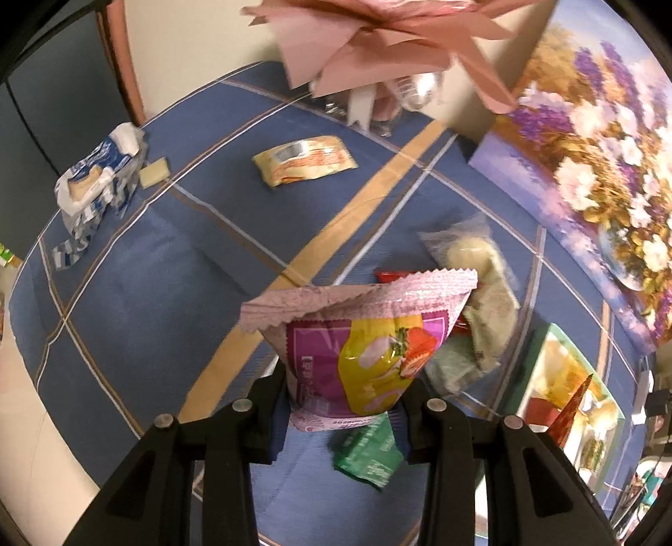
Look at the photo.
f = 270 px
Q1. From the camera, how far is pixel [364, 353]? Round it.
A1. Maybe 6 centimeters.

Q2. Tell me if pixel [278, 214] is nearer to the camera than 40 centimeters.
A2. yes

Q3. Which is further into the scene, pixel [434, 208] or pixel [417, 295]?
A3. Pixel [434, 208] is more distant.

